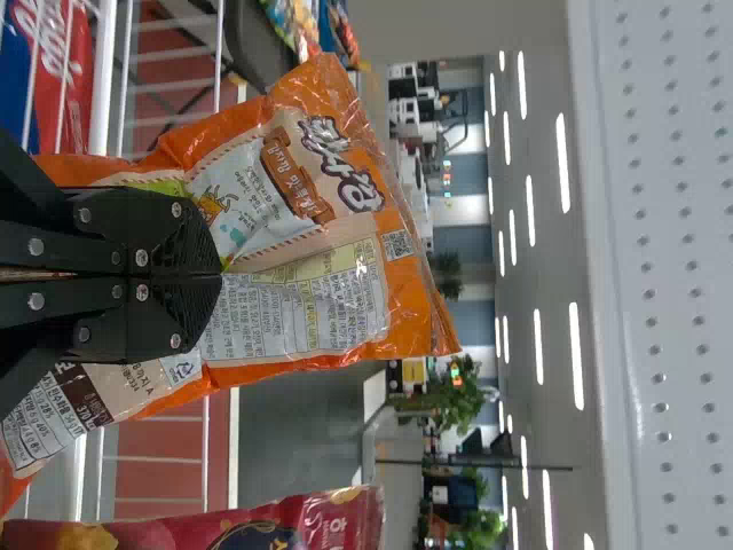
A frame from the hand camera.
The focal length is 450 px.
the point at (251, 50) or the point at (286, 68) nearer to camera
point at (251, 50)
the depth at the point at (686, 351)? Report lengths in m. Digits only.
0.252
How far off is the point at (686, 351) from the point at (135, 220)? Report lengths in m. Digits only.
0.280
Is it more than 0.1 meters from the camera to the point at (345, 515)?
Yes
From this vantage point, how far off is the point at (616, 399)? Report lengths in m. Digits only.
0.252
Give an estimate of the distance between the point at (286, 68) and the point at (616, 399). Report lengths in m. Digits only.
1.247
Which one's further back, the point at (135, 220) or the point at (608, 151)?
point at (608, 151)
